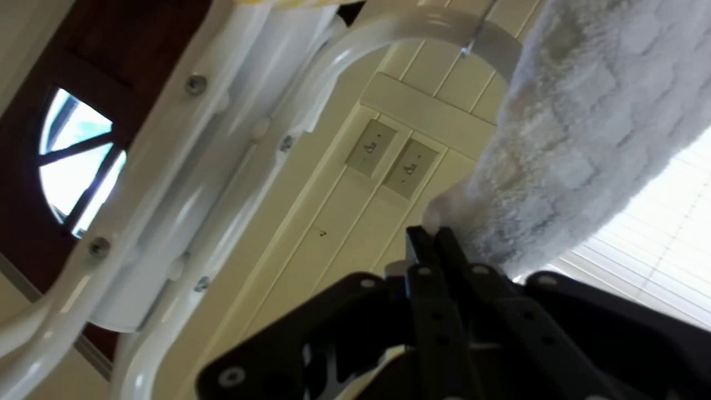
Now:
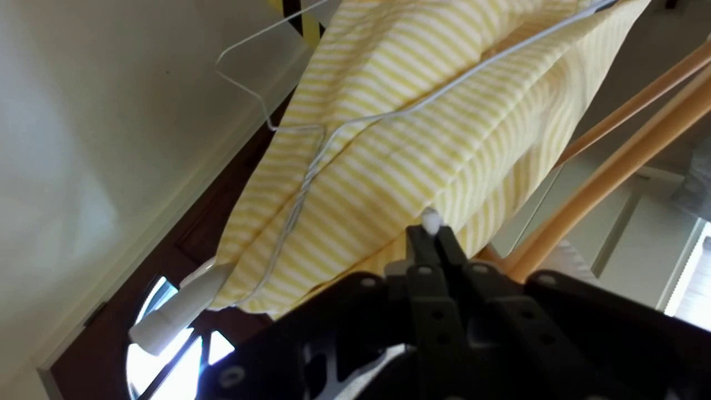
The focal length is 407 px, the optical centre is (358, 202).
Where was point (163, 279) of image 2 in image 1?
[62, 91]
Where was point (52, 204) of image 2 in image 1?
out of view
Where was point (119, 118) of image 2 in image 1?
out of view
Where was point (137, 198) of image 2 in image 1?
out of view
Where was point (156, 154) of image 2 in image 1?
out of view
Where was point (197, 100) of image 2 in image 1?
out of view
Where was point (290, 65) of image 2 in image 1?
out of view
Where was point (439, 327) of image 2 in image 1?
on the gripper
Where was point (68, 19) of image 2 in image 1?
out of view
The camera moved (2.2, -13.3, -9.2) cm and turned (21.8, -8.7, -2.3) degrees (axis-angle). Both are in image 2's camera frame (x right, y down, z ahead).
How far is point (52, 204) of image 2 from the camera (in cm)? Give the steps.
In image 1: out of view, so can't triangulate
Depth by eye ~ 121.5 cm
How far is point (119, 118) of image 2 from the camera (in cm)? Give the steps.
In image 1: out of view, so can't triangulate
Depth by eye ~ 124.5 cm
